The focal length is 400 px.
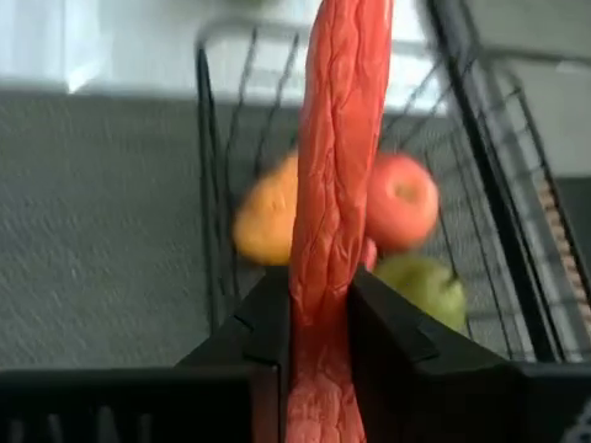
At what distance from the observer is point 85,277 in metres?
0.27

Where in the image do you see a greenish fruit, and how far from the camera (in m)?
[421,283], 0.251 m

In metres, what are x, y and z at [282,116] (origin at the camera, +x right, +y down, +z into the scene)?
(-0.012, -0.097, 0.363)

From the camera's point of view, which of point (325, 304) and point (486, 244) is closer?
point (325, 304)

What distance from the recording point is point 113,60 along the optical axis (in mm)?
326

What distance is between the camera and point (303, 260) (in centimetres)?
8.8

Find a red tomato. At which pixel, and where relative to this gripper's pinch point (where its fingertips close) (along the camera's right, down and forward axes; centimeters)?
[399, 202], offset (6.8, -3.1, 18.0)

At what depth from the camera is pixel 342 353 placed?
0.09 m

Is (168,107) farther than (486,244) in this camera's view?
No

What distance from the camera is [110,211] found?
28.6 cm

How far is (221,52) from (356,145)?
0.32 m

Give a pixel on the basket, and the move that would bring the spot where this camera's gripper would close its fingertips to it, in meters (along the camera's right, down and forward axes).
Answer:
(217, 185), offset (-0.070, -0.047, 0.210)

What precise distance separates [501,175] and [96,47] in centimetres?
40.1

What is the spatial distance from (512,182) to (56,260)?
0.42 metres

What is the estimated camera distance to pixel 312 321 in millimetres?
89

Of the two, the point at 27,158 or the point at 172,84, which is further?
the point at 172,84

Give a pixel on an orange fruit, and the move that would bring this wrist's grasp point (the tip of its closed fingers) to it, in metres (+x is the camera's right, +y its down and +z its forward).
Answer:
(267, 227), offset (-0.026, -0.014, 0.158)

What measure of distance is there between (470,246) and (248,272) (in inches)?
8.63

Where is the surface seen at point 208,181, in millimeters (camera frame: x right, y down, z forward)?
(-70, -32, 318)

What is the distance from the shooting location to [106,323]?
262 mm

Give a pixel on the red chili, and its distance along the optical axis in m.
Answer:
(334, 160), 0.088 m

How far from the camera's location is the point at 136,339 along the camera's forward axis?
26.5cm
